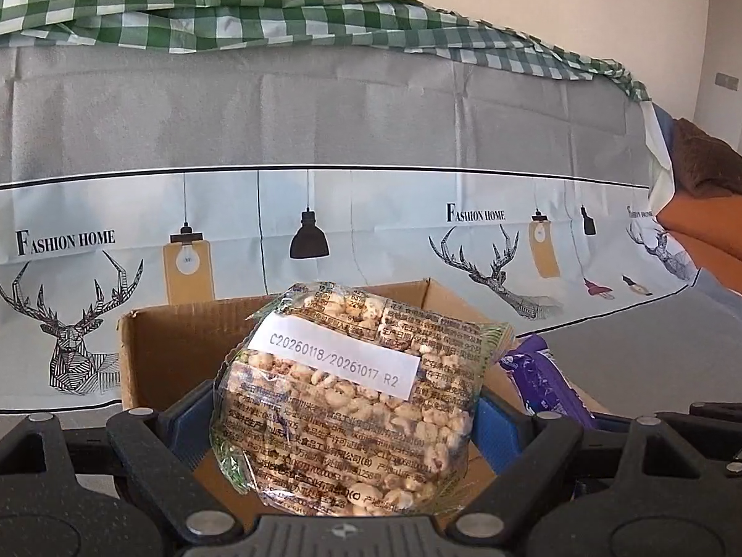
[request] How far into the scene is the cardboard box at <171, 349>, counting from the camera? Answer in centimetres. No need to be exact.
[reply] 34 centimetres
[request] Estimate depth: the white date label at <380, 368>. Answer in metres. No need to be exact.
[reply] 0.13 metres
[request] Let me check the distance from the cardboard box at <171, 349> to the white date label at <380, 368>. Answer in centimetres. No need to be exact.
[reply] 25 centimetres
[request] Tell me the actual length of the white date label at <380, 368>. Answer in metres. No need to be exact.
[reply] 0.05 metres
